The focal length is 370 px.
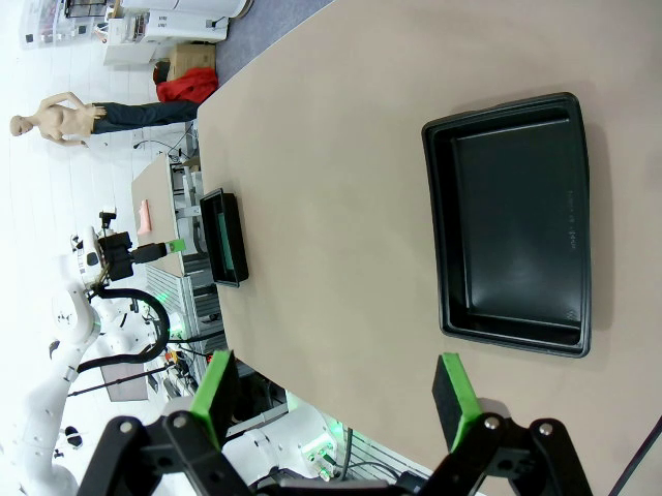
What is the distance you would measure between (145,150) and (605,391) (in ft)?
11.30

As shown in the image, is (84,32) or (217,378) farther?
(84,32)

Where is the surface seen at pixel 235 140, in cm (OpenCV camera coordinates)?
(-17.7, -21.9, 64.3)

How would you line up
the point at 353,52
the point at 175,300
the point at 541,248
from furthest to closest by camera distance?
1. the point at 175,300
2. the point at 353,52
3. the point at 541,248

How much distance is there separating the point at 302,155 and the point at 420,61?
222 millimetres

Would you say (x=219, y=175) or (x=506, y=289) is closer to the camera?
(x=506, y=289)

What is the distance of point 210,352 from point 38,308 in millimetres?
1766

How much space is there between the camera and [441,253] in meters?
0.31

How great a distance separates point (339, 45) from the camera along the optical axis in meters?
0.40

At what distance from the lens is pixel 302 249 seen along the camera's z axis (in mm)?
535

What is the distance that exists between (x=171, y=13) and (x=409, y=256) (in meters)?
2.64

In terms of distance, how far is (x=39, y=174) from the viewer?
7.489 feet

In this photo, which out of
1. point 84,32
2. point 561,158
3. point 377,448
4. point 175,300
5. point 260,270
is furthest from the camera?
point 84,32

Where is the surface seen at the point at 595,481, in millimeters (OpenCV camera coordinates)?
(247, 208, 234)

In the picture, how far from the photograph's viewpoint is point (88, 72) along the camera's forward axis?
8.106 ft

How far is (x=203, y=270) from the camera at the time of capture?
1.86 metres

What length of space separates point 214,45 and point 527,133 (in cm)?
291.6

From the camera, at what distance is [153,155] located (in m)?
2.96

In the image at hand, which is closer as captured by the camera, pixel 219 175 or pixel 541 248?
pixel 541 248

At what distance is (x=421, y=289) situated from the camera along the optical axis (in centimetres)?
37.7

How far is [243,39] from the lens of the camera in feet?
7.09

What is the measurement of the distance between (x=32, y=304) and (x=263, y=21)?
2.73 m

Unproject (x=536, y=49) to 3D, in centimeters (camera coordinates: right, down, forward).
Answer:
(16.3, -16.7, 22.8)
